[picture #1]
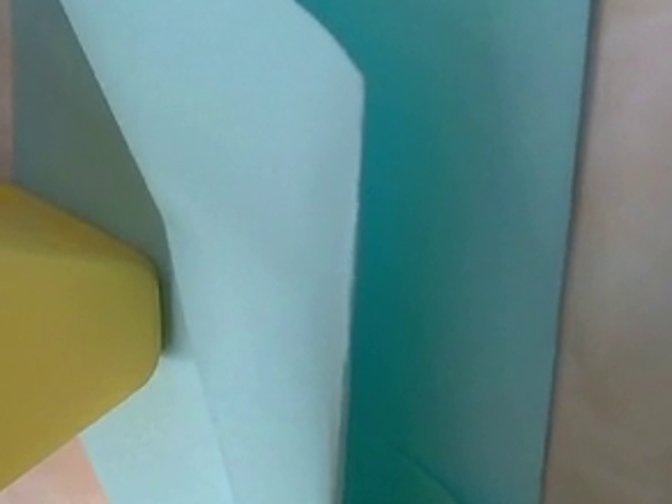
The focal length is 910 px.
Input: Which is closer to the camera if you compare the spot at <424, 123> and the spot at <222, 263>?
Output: the spot at <424, 123>
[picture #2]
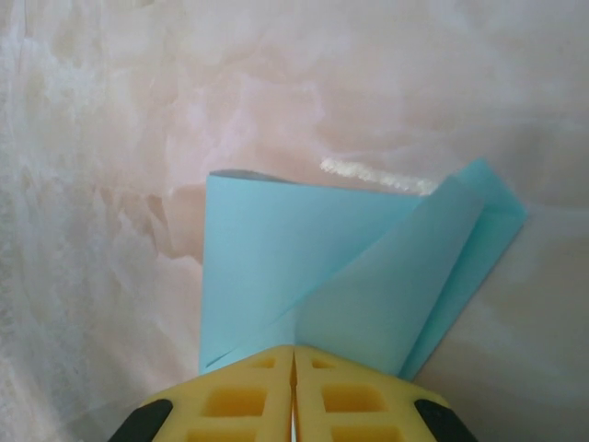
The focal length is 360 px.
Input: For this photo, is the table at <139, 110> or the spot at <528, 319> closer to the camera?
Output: the spot at <528, 319>
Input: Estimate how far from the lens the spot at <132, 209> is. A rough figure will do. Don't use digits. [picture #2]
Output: one hundred forty-one millimetres
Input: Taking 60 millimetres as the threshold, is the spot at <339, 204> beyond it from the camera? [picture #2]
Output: yes
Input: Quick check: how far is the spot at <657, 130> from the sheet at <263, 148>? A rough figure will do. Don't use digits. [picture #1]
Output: forty-three millimetres
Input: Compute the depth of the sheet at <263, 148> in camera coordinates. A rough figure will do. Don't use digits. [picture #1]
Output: one hundred one millimetres
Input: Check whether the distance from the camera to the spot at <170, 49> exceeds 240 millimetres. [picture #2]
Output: no
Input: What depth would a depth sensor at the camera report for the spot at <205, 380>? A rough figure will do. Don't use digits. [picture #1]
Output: one hundred seventeen millimetres
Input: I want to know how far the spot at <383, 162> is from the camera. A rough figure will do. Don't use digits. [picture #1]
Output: ninety millimetres
